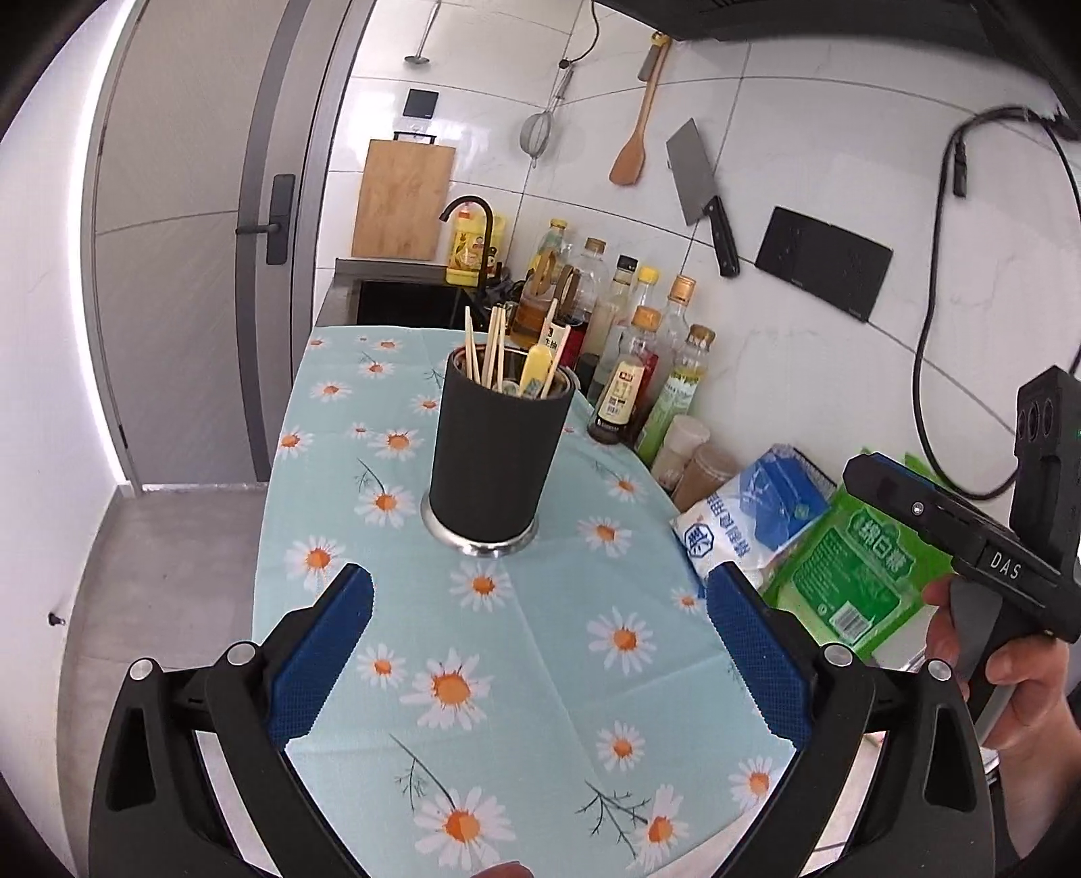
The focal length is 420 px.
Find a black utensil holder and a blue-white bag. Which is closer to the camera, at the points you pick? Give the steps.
Black utensil holder: pixel (497, 460), depth ≈ 32.8 cm
Blue-white bag: pixel (750, 514), depth ≈ 41.2 cm
Depths: 32.8 < 41.2
Closer to the camera: black utensil holder
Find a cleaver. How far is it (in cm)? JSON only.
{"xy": [703, 196], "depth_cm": 49.2}
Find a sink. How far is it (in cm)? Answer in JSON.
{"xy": [413, 298], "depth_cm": 113.3}
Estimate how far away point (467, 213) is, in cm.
107.0
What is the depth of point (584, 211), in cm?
81.3
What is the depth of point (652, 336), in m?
0.53
